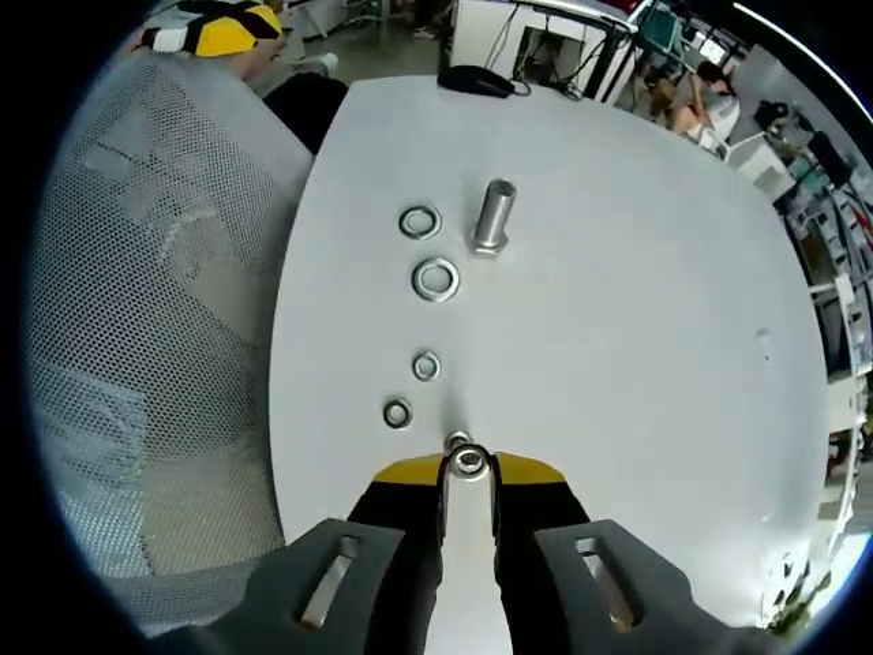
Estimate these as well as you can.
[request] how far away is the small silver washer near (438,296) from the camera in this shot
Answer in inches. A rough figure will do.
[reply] Approx. 8 inches
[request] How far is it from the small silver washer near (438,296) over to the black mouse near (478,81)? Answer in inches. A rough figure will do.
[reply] Approx. 13 inches
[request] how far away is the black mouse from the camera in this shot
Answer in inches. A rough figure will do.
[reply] Approx. 11 inches
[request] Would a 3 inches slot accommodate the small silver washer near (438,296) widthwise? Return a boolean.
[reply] True
